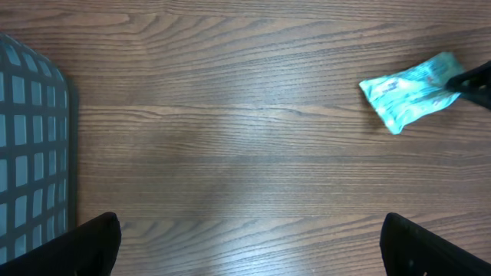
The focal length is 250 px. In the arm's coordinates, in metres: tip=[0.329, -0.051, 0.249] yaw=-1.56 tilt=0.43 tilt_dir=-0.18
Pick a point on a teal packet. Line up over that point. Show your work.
Teal packet: pixel (406, 95)
Going straight down, the gripper lands at: (229, 156)
Offset right in the image ≈ 0.233 m
Offset up in the image ≈ 0.086 m
Image right, in the arm's axes = (cos(yaw), sin(yaw)) = (cos(-1.56), sin(-1.56)) = (0.011, -1.000)
Image up, in the arm's axes = (-sin(yaw), cos(yaw)) = (1.000, 0.011)
Move = offset right · image right + offset up · image up = 0.233 · (0.011, -1.000) + 0.086 · (1.000, 0.011) = (0.089, -0.232) m
New position = tip + move = (0.329, -0.051) + (0.089, -0.232) = (0.418, -0.283) m
Length of the move = √(0.089² + (-0.232)²) = 0.248 m
Lined up before the move (within 0.02 m)? 0.248 ≥ 0.02, so no
